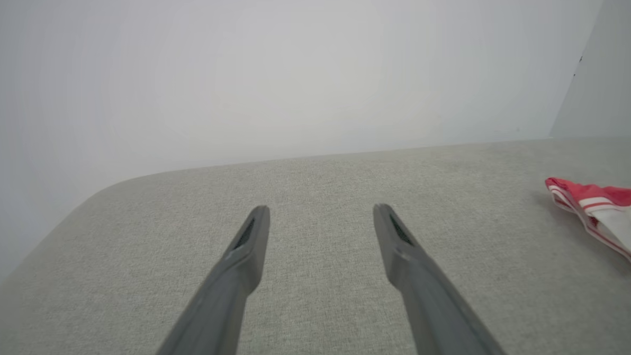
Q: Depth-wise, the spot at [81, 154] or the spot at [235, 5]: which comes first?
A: the spot at [235, 5]
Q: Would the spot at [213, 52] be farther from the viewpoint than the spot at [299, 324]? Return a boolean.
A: true
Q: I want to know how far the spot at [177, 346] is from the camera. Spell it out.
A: fifty-three millimetres
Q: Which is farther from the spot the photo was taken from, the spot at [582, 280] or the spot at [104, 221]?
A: the spot at [104, 221]
